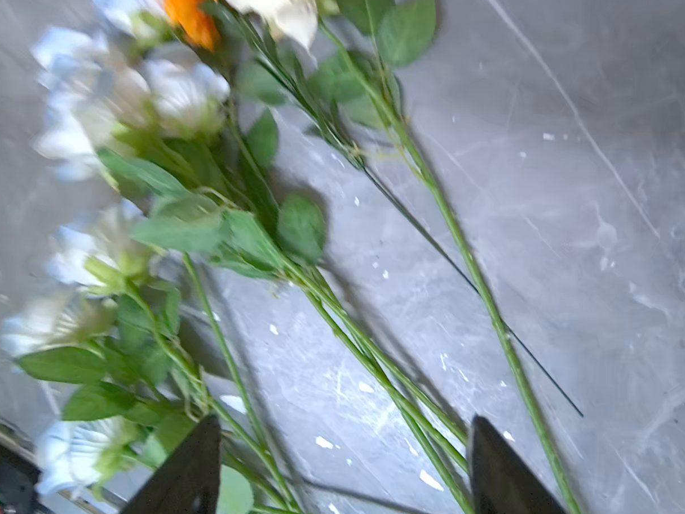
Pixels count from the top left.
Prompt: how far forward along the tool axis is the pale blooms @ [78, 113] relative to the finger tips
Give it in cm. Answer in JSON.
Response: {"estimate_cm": 17}

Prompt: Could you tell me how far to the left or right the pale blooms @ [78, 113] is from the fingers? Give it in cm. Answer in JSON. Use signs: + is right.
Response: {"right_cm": -16}

